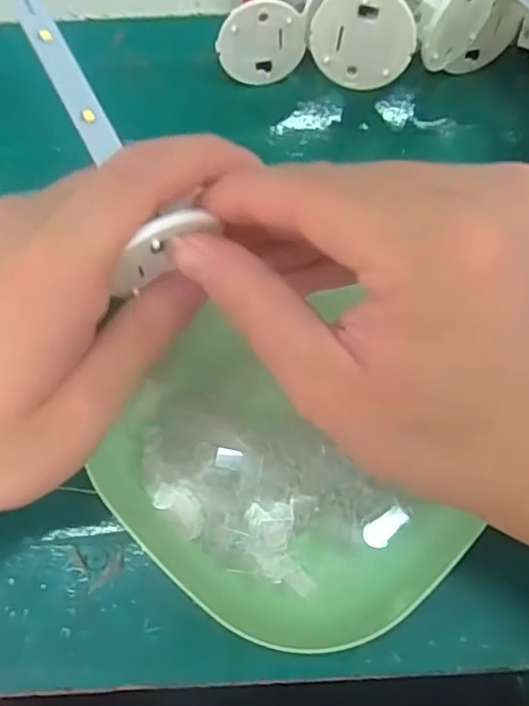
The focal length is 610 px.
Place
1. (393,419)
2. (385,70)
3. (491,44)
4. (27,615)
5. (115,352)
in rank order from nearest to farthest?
(393,419), (115,352), (27,615), (385,70), (491,44)

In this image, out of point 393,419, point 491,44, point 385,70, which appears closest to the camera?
point 393,419

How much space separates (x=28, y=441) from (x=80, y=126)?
3.90 inches

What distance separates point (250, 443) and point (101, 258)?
0.103 meters

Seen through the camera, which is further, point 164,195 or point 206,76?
point 206,76

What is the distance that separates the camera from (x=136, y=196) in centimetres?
16.0

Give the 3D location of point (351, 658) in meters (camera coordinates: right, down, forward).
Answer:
(0.031, 0.111, 0.217)

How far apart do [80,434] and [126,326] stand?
1.33 inches

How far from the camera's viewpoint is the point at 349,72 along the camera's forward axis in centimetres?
25.1

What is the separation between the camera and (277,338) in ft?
0.540

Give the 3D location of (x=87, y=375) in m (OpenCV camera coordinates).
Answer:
(-0.049, 0.006, 0.170)

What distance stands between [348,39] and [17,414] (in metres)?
0.185

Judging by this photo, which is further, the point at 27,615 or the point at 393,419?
the point at 27,615

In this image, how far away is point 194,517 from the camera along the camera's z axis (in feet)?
0.729

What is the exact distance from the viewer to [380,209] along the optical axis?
0.461ft

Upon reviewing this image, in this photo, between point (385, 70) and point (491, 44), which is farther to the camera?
point (491, 44)

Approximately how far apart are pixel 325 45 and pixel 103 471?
0.182 m

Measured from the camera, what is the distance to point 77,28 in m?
0.305

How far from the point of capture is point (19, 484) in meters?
0.171

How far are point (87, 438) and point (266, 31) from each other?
0.198 m

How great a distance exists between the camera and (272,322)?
165 millimetres

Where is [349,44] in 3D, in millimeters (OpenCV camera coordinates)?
(33, -118, 242)

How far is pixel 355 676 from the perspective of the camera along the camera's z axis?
0.711 feet
